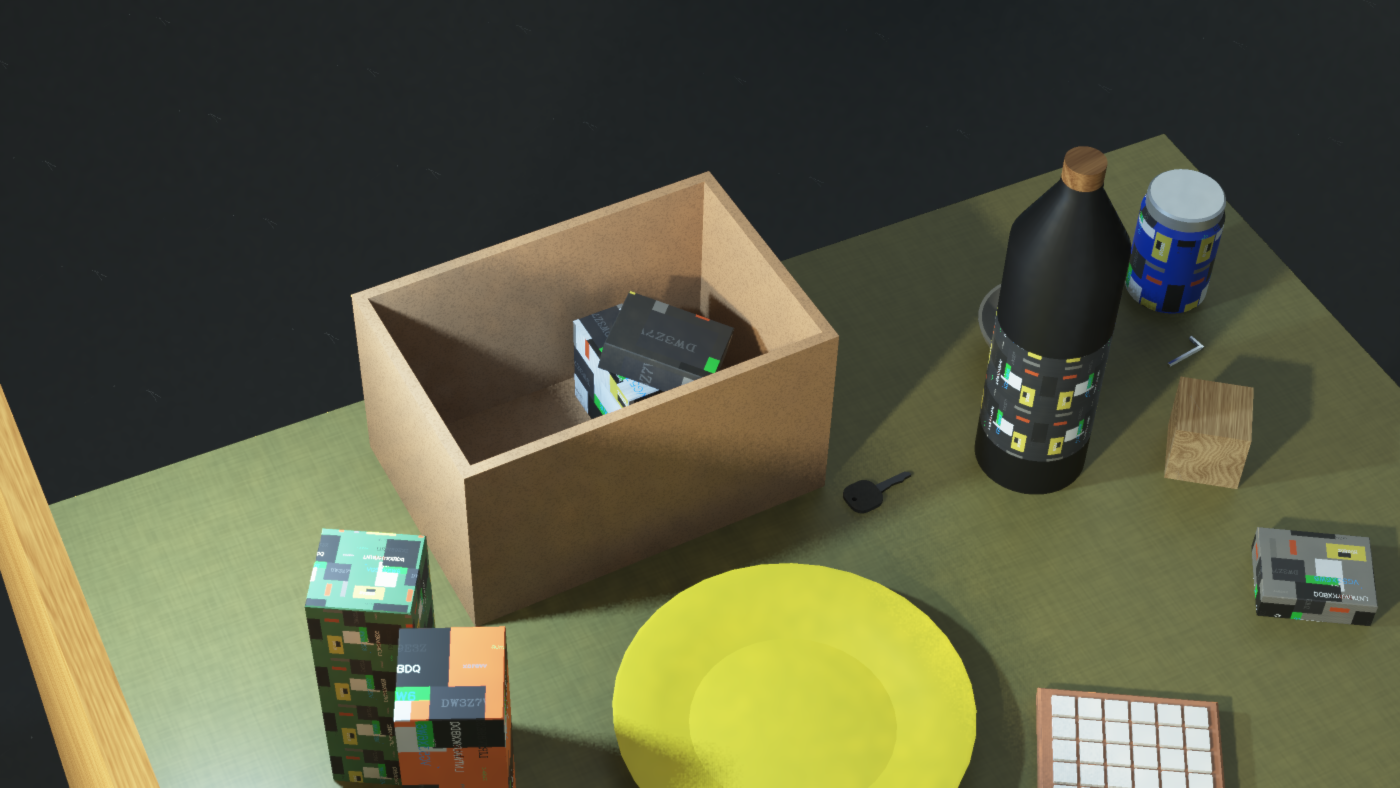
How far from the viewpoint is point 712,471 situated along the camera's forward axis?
1756mm

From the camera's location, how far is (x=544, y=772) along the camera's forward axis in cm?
165.9

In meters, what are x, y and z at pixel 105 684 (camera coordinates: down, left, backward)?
(0.145, 0.298, -1.177)

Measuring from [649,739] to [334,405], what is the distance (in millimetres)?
1226

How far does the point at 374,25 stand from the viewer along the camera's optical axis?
10.756ft

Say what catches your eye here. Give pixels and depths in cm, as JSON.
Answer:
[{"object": "cube", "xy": [1209, 432], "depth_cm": 181.4}, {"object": "jar", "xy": [1176, 241], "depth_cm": 191.2}]

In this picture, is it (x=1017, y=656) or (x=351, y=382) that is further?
(x=351, y=382)

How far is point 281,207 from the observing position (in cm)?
302.6

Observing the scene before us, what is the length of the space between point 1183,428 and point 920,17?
5.263ft

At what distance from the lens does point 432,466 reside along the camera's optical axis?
1.689 meters

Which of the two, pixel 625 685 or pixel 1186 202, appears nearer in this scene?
pixel 625 685

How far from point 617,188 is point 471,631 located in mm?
1632

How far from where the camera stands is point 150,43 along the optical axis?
10.633 feet

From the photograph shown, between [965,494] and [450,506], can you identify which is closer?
[450,506]

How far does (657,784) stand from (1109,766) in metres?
0.318

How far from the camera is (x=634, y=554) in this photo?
178.0 cm

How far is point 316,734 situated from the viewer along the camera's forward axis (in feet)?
5.499

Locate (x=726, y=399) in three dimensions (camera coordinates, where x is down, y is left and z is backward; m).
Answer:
(0.004, -0.019, -1.703)
